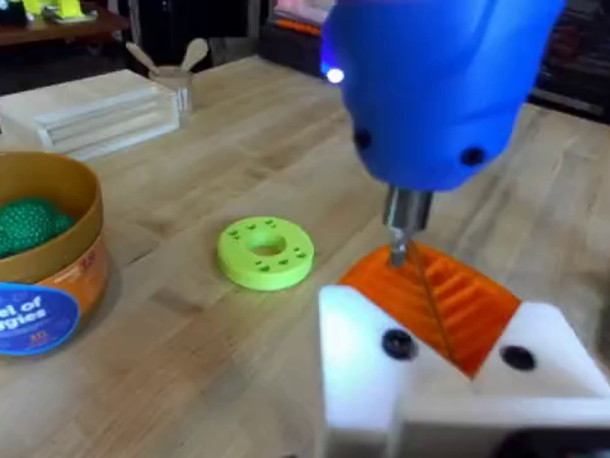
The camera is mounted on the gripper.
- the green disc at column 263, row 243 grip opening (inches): 3
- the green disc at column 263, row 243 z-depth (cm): 43
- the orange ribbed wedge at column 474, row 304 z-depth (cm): 13
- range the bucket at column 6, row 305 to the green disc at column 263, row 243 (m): 0.21
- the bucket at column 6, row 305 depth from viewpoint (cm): 28
